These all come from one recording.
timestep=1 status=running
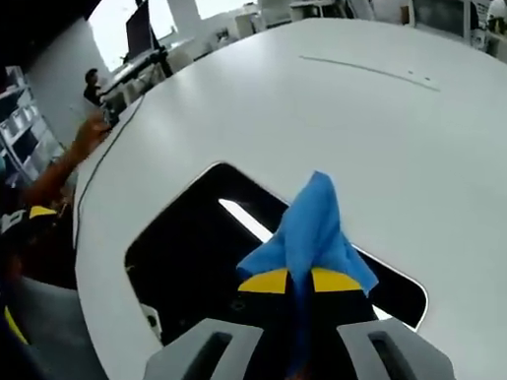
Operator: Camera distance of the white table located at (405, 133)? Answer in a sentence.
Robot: The white table located at (405, 133) lies at roughly 0.174 metres from the camera.
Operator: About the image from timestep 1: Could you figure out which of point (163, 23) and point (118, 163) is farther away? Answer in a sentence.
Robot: Between point (163, 23) and point (118, 163), the more distant from the lens is point (163, 23).
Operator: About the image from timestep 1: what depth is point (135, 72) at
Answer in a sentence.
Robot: The depth of point (135, 72) is 0.654 metres.
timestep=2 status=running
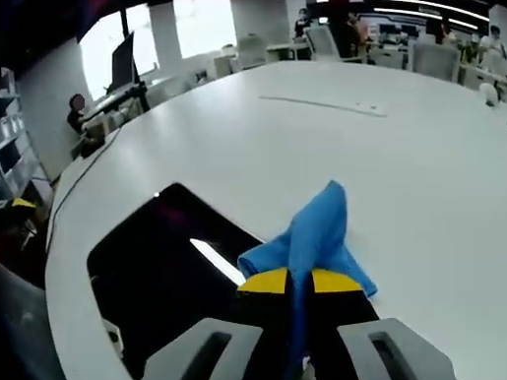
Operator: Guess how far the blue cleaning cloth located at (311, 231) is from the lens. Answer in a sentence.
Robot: From the lens, the blue cleaning cloth located at (311, 231) is about 0.114 metres away.
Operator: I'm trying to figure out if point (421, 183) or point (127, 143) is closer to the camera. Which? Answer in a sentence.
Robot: Of point (421, 183) and point (127, 143), the one in front from the camera's view is point (421, 183).
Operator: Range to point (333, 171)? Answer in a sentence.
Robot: The depth at point (333, 171) is 0.209 metres.
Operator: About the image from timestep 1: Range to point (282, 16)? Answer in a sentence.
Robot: In camera coordinates, point (282, 16) has a depth of 2.401 metres.
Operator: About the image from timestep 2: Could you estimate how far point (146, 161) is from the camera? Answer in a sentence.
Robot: The estimated depth of point (146, 161) from the camera is 0.330 metres.
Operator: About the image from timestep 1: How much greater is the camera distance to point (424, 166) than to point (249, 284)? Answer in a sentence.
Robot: Measured from the camera, point (424, 166) sits behind point (249, 284) by 0.055 metres.
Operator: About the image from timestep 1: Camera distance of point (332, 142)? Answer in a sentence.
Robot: Judging by eye, point (332, 142) is 0.198 metres from the camera.
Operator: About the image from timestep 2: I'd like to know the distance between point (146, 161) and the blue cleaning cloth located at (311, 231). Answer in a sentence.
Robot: As the crow flies, point (146, 161) to the blue cleaning cloth located at (311, 231) is 0.318 metres.
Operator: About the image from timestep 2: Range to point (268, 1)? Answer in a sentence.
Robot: The z-distance from the camera to point (268, 1) is 4.159 metres.
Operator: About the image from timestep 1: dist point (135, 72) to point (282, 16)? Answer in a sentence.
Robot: Taking depth into account, point (135, 72) and point (282, 16) are 2.948 metres apart.
